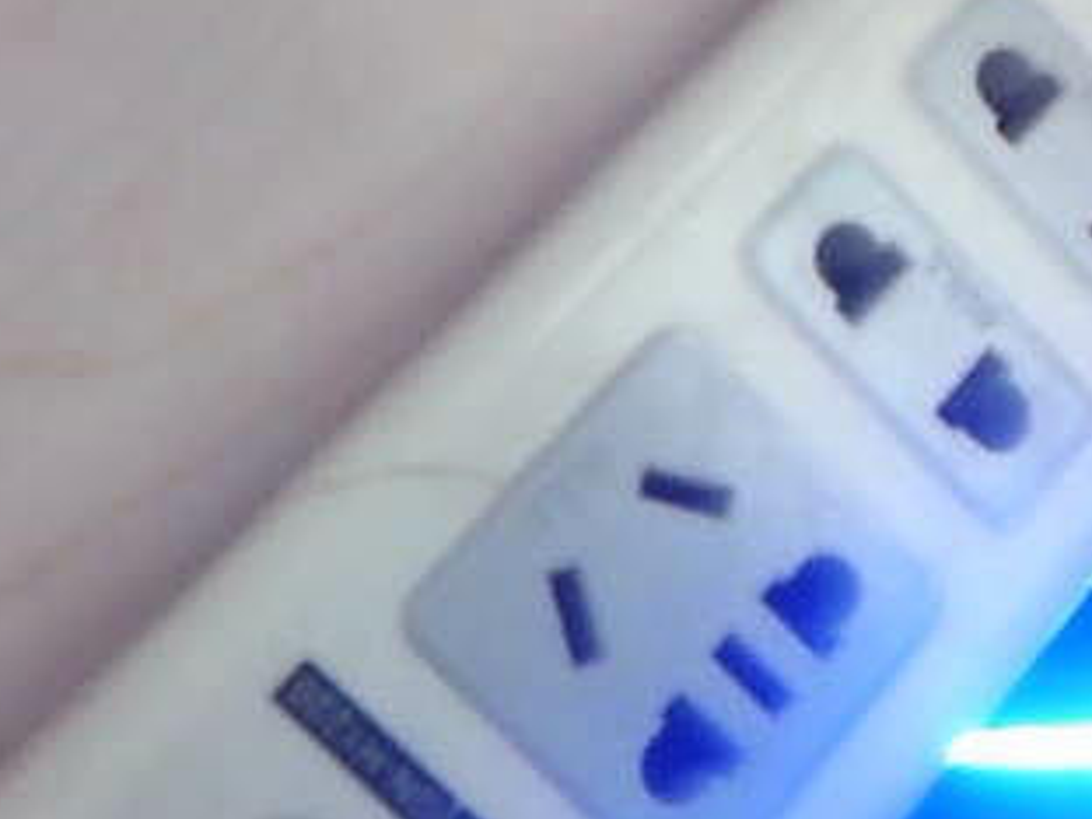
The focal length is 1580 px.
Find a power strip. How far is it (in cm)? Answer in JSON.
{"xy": [565, 694], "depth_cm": 12.3}
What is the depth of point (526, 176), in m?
0.165
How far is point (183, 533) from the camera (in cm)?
15.1
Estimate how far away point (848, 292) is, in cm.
13.4
